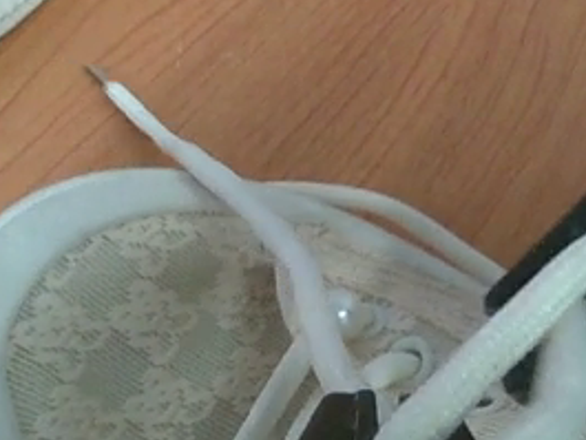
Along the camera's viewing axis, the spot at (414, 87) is 10 inches out.
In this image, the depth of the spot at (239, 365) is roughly 7 inches.
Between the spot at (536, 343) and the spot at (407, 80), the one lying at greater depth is the spot at (407, 80).
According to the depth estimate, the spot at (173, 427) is 7 inches from the camera.
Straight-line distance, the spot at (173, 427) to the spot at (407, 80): 5 inches.
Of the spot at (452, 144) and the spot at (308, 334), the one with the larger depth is the spot at (452, 144).
